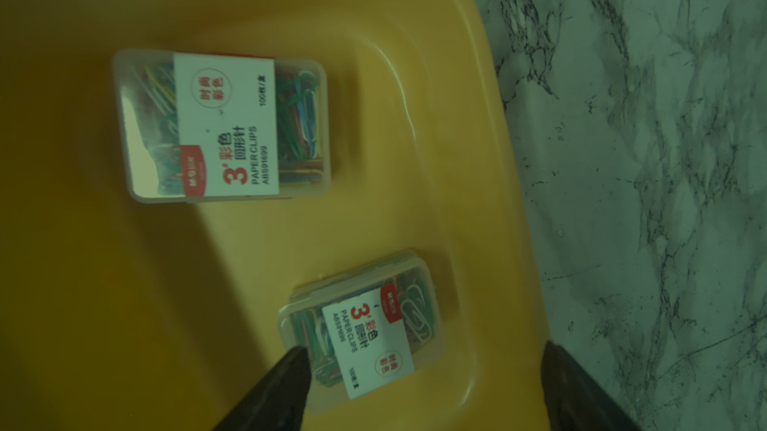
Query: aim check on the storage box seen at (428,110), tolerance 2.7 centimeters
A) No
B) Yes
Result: A
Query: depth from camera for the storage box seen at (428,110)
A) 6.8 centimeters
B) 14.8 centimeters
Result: B
